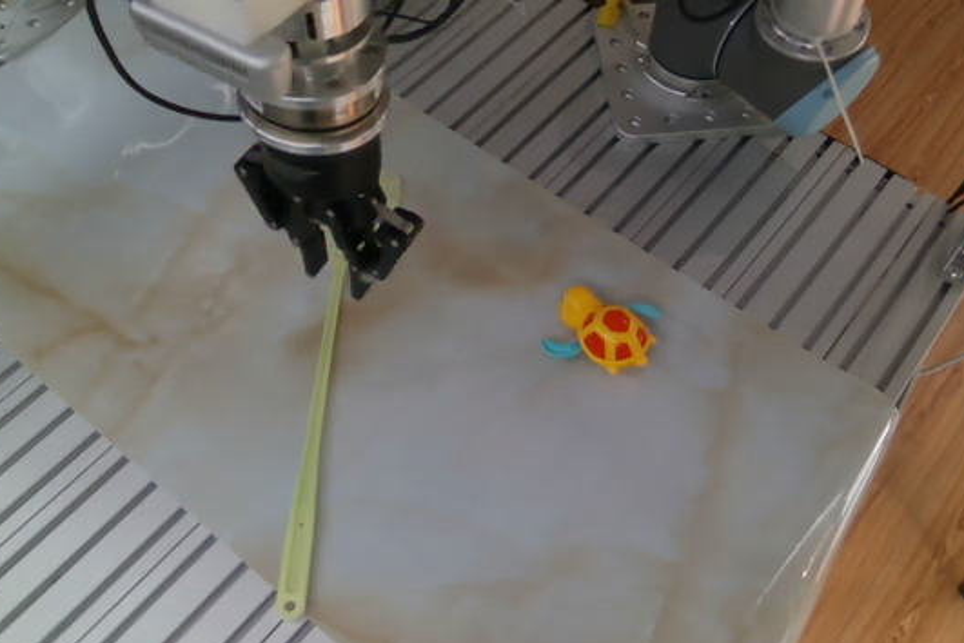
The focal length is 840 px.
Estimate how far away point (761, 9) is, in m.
0.853
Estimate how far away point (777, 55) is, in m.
0.845
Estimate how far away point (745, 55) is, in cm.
89.3
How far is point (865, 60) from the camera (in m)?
0.843
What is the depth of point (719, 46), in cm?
91.1
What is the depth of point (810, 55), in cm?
82.6
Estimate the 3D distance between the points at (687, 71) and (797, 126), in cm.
16.4
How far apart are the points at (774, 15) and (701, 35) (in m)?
0.107
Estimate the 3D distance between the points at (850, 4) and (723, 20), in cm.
15.5
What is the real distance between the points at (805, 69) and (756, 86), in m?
0.066
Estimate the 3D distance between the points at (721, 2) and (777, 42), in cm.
9.8
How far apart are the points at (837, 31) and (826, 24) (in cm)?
1.6
